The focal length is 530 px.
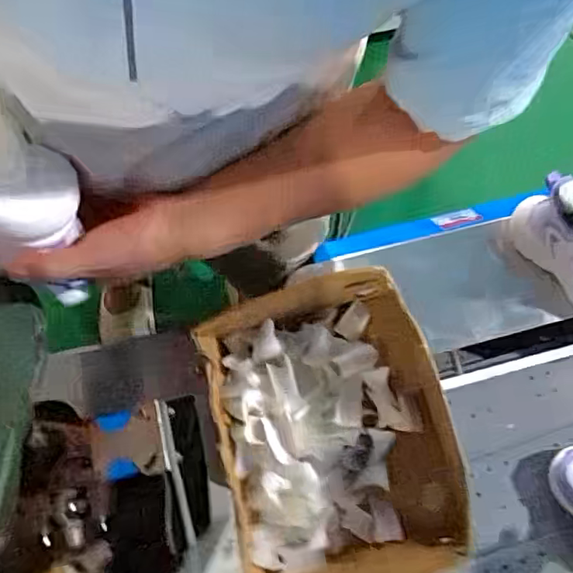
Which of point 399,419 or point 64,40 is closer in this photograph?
point 64,40

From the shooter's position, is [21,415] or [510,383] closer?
[21,415]

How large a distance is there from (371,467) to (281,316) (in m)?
0.206

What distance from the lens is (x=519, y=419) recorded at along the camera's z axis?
2.363 ft

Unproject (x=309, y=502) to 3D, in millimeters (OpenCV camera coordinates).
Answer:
(26, 240, 580)

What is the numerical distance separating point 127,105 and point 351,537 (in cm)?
50.2

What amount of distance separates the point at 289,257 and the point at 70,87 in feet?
1.468

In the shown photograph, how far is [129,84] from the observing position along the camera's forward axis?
33.6 cm

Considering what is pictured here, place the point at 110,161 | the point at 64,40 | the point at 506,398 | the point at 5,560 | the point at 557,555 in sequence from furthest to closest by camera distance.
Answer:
the point at 506,398
the point at 557,555
the point at 5,560
the point at 110,161
the point at 64,40

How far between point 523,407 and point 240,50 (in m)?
0.634

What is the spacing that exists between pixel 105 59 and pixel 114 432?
0.283m

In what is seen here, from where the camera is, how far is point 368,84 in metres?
0.422

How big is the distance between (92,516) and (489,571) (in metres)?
0.498

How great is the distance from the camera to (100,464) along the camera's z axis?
427mm

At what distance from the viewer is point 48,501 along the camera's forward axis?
0.592 m

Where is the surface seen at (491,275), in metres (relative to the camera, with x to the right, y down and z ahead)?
(0.293, -0.015, 0.749)

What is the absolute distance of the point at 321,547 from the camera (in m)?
0.580

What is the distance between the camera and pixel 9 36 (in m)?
0.304

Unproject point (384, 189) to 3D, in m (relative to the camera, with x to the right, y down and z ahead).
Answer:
(0.078, -0.077, 0.419)

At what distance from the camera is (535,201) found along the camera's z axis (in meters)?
0.688

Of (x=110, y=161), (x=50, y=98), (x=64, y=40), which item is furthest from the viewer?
(x=110, y=161)

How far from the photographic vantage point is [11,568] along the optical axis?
22.77 inches

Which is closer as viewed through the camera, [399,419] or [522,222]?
[399,419]
